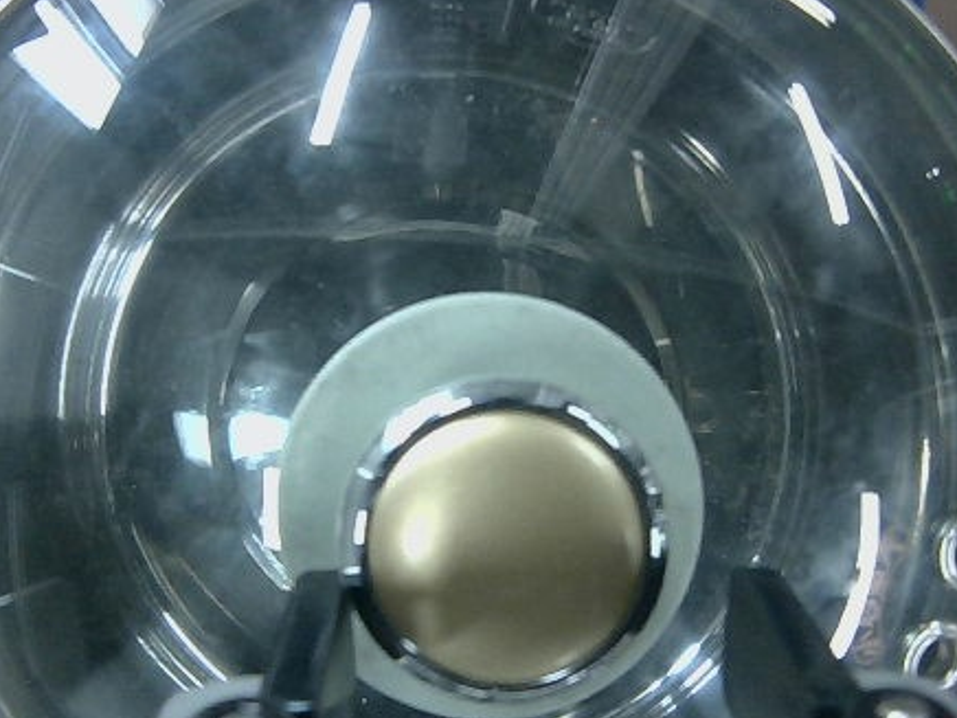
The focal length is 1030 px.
how much further does the gripper need to advance to be level with the pot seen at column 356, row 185
Reply in plain English.
Answer: 51 mm or so.
What is the two-direction offset between the gripper axis and the pot? Reply in plain English.
Answer: 34 mm to the left and 66 mm up should do it.
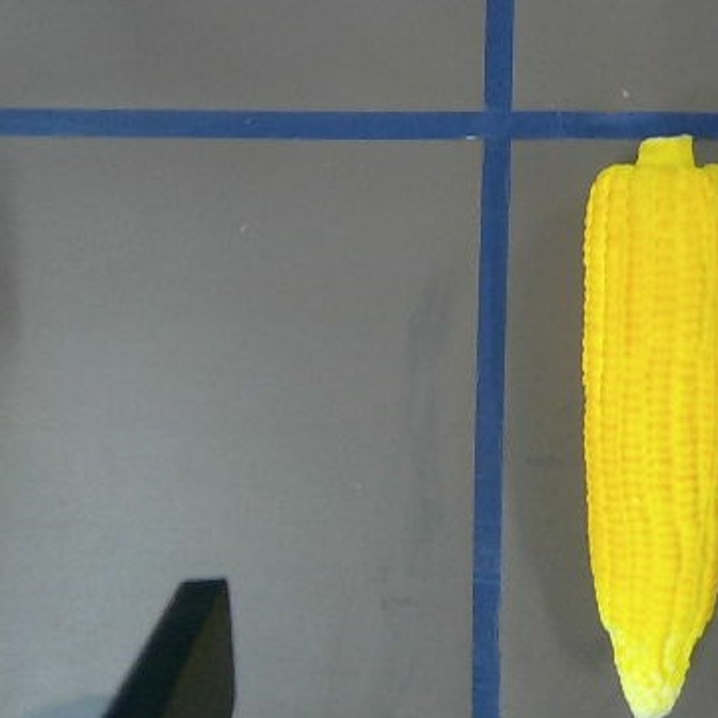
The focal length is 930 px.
how much further does the gripper need to advance to be level with the corn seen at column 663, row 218
Reply in plain English.
Answer: 130 mm or so.
What is the two-direction offset between the gripper axis and the corn? Reply in plain English.
Answer: 55 mm to the right and 58 mm up should do it.
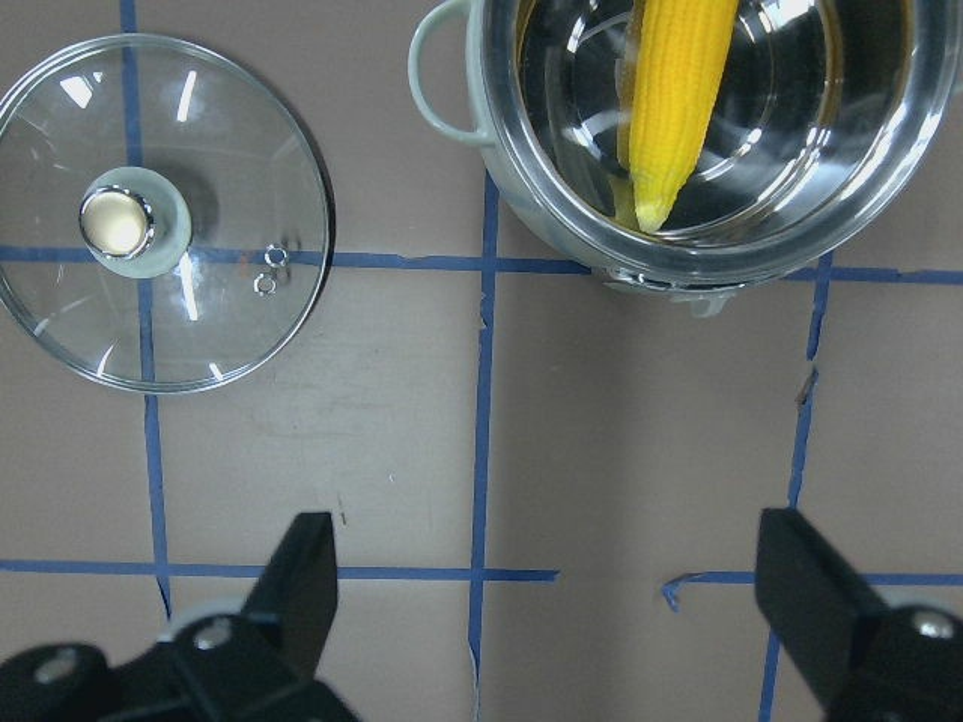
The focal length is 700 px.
how much further does the gripper need to advance to be level with the pot seen at column 837, row 86
Reply in plain English.
Answer: 283 mm or so.
What is the two-direction offset between the gripper axis and the pot seen at column 837, row 86? Reply in plain English.
Answer: 180 mm to the right and 141 mm up should do it.
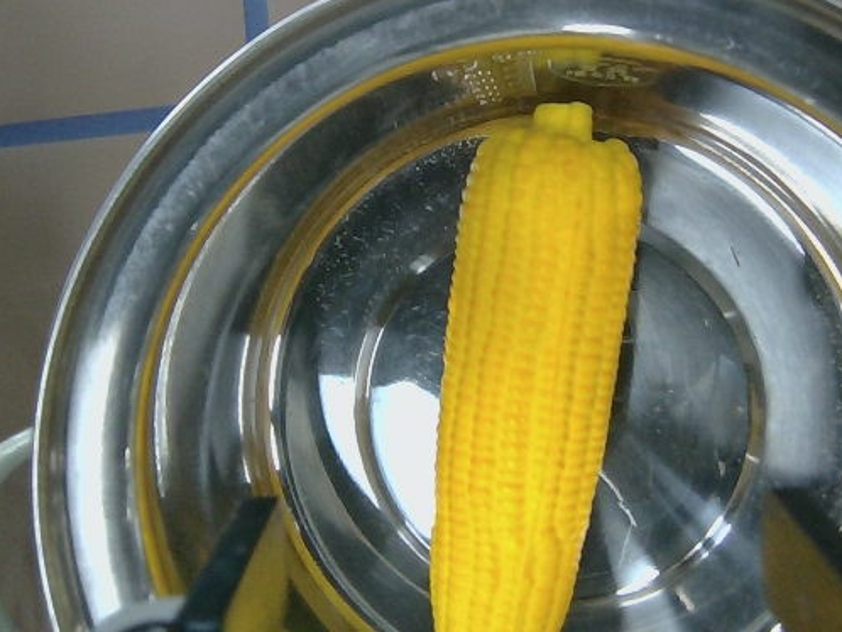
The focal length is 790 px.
how much further does the gripper need to advance to be level with the corn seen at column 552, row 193
Reply in plain English.
Answer: 65 mm or so.
What is the two-direction offset between the gripper axis and the corn? Reply in plain English.
Answer: 13 mm to the right and 61 mm up should do it.
